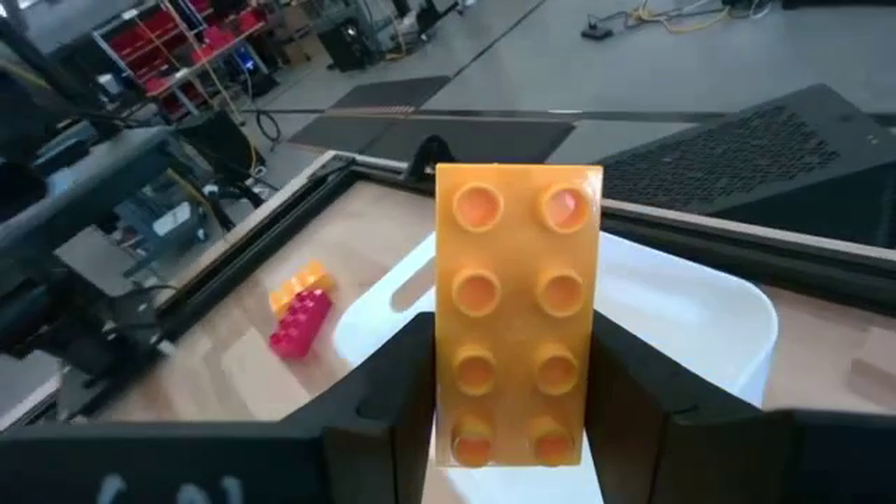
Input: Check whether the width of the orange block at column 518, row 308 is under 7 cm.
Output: yes
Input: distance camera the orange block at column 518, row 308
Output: roughly 8.9 cm
